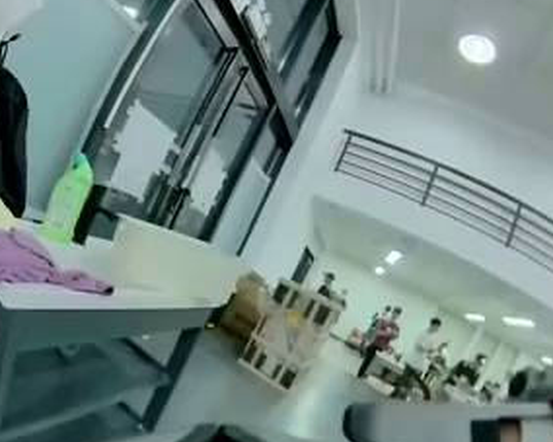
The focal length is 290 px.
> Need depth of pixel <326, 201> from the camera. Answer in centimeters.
Around 491.5 centimeters.
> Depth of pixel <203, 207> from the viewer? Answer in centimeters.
Around 276.7 centimeters.
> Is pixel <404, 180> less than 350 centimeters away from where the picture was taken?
No.
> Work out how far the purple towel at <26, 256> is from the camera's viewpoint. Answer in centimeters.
Around 36.9 centimeters.
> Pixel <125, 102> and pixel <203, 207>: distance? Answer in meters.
Around 1.350 meters.
